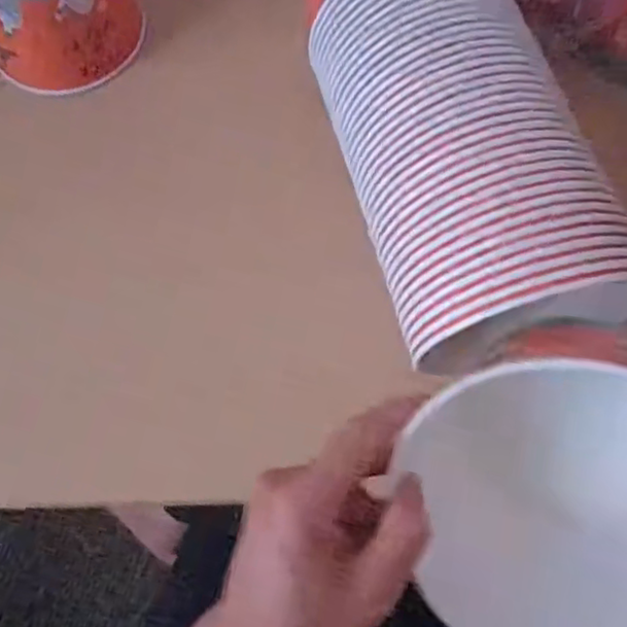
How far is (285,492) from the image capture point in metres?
0.316

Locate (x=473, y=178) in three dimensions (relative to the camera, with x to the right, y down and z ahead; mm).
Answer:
(115, -100, 488)

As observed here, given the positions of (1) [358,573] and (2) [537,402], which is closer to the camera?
(1) [358,573]

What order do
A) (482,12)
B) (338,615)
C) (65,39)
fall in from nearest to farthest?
(338,615), (482,12), (65,39)

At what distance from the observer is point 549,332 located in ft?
1.559

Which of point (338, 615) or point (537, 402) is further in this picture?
point (537, 402)

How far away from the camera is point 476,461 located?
1.616ft

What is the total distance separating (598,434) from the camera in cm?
47.2

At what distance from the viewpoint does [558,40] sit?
1.916 feet

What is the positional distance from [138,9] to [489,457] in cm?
51.8

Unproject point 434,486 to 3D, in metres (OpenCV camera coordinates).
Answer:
(0.086, 0.125, 0.489)

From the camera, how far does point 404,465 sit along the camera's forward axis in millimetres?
495

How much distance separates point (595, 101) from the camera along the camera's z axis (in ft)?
1.985

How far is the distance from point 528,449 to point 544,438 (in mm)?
13

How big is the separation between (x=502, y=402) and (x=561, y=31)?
33.0 cm

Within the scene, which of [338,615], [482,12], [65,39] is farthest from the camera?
[65,39]

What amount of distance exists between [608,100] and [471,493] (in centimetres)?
37.2

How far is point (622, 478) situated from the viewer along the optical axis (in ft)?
1.505

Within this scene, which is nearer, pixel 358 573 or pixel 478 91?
pixel 358 573

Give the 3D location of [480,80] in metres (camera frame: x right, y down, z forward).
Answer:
(0.118, -0.168, 0.475)

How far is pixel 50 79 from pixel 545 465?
52.8 centimetres

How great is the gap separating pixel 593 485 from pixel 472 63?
0.304 metres

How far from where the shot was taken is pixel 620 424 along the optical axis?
467 mm
